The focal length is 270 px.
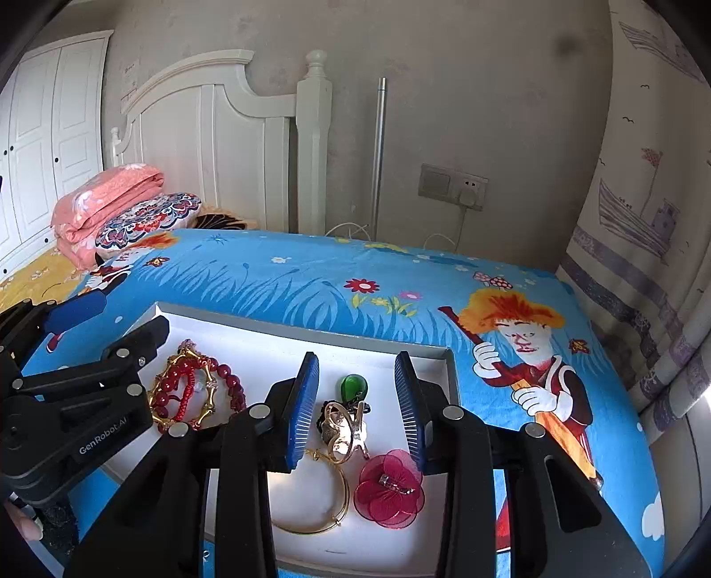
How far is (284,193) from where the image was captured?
30.36 inches

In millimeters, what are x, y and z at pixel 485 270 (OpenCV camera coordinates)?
(199, -36, 395)

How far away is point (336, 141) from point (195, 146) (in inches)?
22.78

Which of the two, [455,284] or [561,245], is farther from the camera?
[561,245]

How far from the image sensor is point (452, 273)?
376 mm

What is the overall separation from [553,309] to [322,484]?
36.5cm

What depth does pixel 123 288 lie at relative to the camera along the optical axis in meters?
0.29

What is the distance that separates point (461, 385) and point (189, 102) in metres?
1.19

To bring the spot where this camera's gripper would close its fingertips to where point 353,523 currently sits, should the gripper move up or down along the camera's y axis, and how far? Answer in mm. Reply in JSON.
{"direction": "down", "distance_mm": 100}

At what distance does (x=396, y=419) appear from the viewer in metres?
0.18

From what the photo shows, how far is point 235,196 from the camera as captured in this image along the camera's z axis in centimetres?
84.1

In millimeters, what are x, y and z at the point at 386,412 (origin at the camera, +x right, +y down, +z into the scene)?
(21, 88, 190)

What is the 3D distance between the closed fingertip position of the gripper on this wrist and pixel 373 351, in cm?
9.0

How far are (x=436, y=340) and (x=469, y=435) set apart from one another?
207mm

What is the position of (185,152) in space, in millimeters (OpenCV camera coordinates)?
(-679, -558, 822)

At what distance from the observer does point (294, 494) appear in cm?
13.4

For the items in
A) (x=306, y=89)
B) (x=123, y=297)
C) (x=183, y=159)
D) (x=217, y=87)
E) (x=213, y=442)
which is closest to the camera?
(x=213, y=442)

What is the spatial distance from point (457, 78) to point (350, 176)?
1.336 ft

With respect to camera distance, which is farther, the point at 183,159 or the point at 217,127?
the point at 183,159

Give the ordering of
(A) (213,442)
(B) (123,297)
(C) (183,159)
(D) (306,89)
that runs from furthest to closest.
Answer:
(C) (183,159) → (D) (306,89) → (B) (123,297) → (A) (213,442)

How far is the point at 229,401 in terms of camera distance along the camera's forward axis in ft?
0.60

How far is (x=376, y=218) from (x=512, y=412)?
1.867 feet

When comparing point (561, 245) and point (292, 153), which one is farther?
point (292, 153)

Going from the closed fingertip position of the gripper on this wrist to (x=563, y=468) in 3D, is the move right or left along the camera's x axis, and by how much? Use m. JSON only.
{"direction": "right", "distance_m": 0.053}

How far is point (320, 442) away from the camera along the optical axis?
6.54 inches

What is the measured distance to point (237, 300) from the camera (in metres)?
0.29

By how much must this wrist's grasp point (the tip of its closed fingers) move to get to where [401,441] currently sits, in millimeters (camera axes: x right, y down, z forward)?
(29, 67, 41)
